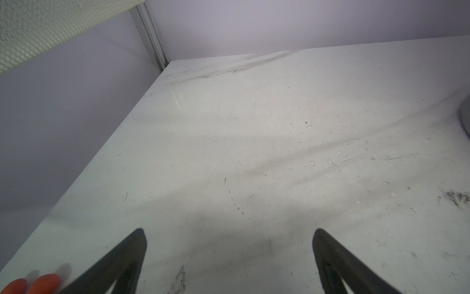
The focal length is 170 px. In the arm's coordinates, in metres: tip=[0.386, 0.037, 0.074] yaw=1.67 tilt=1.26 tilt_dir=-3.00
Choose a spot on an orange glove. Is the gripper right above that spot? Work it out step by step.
Orange glove: at (46, 284)
Going straight down, the gripper lands at: (240, 264)
Gap right in the picture: about -0.158 m
Gap up in the picture: about -0.008 m
Picture right, in the arm's axes = (cos(yaw), sin(yaw)) = (cos(1.67), sin(1.67)) = (-0.099, 0.995)
Picture up, in the arm's axes = (-sin(yaw), cos(yaw)) = (-0.995, -0.099)
Move = gap right * picture right + gap up * picture up = -0.158 * (-0.099, 0.995) + (-0.008) * (-0.995, -0.099) = (0.024, -0.156) m
Target = tip + move = (0.386, 0.037) + (0.024, -0.156) = (0.410, -0.119) m
Length of the move = sqrt(0.024^2 + (-0.156)^2) = 0.158 m
Lined up (within 0.02 m)? 0.158 >= 0.02, so no
